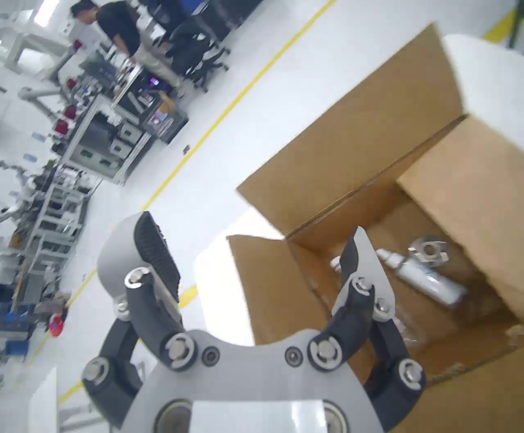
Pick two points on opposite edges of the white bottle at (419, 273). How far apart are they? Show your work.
Physical span ≈ 3.8 cm
Endpoints: (413, 286), (424, 265)
Span in the image = sqrt((424 - 413)^2 + (286 - 265)^2) = 24 px
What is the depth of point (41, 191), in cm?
389.2
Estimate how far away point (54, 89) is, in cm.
241.9
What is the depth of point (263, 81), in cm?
185.1
